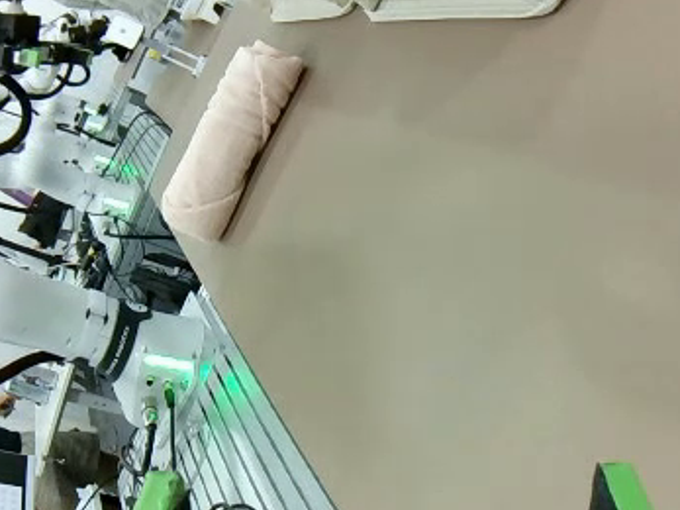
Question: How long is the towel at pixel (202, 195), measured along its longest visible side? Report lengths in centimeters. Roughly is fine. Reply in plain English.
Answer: The maximum extent of the towel at pixel (202, 195) is roughly 22 centimeters.

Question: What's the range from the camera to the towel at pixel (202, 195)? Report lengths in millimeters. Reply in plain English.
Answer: In camera coordinates, the towel at pixel (202, 195) has a depth of 710 millimeters.

